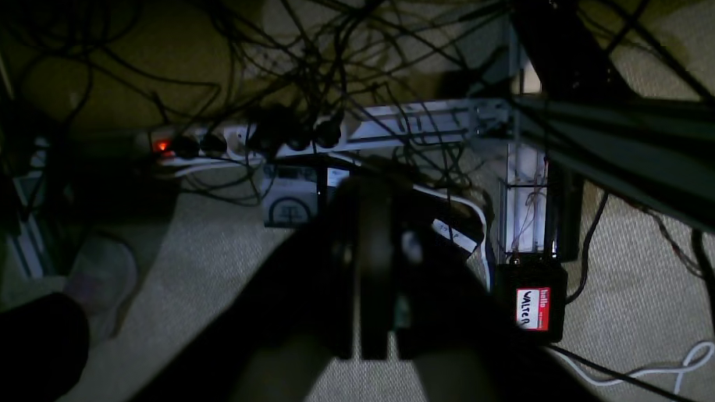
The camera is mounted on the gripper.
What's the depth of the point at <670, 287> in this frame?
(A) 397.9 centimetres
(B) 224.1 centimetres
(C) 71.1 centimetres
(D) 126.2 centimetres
C
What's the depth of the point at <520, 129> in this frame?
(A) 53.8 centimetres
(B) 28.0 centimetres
A
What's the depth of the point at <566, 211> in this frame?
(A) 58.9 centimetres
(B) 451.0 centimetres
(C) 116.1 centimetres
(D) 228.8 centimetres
A
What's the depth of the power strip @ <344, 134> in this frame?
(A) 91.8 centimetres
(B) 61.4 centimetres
B
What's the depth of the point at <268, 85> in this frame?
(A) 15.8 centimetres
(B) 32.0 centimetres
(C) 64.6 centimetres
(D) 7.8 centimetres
C
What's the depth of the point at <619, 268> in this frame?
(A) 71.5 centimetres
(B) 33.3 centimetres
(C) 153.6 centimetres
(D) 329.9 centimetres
A
